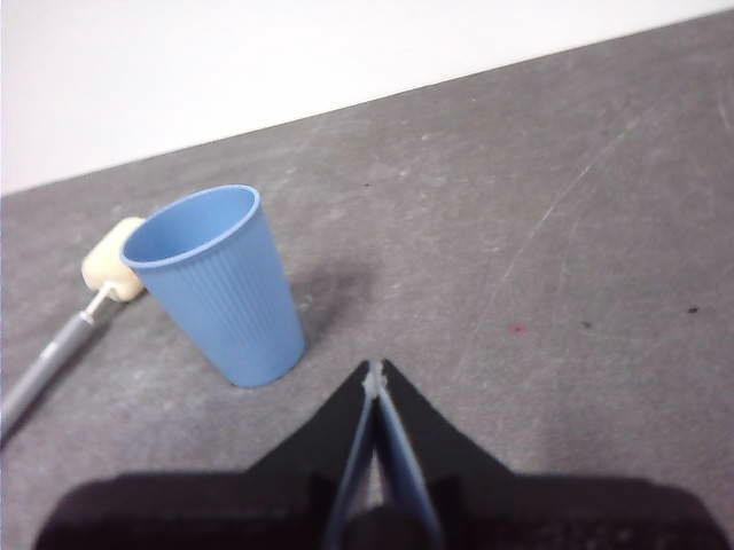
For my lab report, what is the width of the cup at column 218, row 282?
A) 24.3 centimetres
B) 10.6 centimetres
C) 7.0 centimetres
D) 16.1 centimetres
C
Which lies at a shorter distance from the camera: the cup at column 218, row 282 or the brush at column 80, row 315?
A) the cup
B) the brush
A
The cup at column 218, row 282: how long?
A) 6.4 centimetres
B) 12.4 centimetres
B
